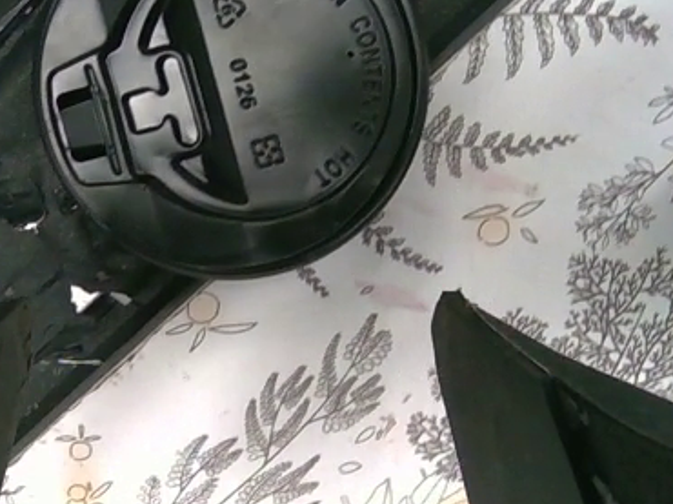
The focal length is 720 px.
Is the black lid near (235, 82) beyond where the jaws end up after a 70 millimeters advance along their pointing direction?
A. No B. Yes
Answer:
A. No
